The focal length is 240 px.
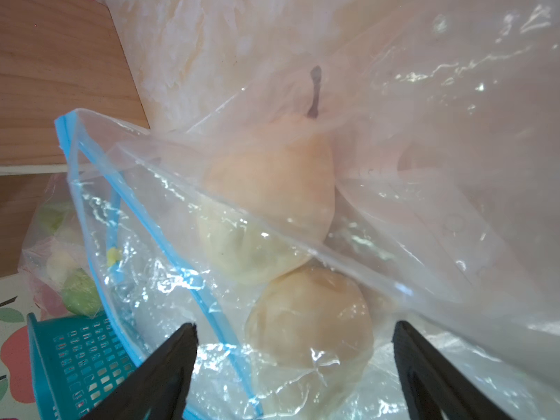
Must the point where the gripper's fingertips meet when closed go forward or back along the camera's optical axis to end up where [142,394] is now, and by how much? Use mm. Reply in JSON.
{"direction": "back", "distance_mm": 27}

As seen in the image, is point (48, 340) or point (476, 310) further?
point (48, 340)

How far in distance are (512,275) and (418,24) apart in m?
0.118

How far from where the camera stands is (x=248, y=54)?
0.564ft

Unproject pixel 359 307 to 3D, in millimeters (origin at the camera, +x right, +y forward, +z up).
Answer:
(41, 120, -47)

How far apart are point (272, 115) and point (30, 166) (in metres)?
0.196

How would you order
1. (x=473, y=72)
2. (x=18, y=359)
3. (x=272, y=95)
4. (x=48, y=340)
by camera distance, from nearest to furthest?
(x=473, y=72)
(x=272, y=95)
(x=48, y=340)
(x=18, y=359)

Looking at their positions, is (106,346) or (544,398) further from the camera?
(106,346)

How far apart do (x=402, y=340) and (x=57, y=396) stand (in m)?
0.379

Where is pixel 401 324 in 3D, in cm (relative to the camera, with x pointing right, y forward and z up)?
(4.9, 9.4, -4.3)

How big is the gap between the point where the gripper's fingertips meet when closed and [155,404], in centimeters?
5.0

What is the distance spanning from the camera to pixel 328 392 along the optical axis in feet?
0.370

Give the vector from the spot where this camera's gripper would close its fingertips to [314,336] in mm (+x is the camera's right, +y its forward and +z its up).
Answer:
(11, 16, -8)

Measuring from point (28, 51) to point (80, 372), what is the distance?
0.333 m

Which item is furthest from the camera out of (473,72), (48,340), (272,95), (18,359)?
(18,359)

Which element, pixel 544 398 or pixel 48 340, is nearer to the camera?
pixel 544 398

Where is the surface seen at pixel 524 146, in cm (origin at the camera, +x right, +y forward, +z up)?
(10.2, 9.2, 2.5)

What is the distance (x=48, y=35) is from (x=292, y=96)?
257 mm

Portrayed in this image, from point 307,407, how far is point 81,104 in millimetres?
296

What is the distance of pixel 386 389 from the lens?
147 millimetres

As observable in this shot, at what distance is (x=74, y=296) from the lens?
1.150ft

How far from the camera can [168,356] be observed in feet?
0.267

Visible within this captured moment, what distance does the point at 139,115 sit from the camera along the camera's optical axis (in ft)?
0.887

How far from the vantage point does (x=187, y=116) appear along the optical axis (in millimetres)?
228

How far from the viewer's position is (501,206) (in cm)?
10.0

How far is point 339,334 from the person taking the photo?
113 millimetres

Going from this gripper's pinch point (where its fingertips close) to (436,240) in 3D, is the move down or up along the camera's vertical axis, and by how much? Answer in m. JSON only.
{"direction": "up", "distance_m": 0.033}
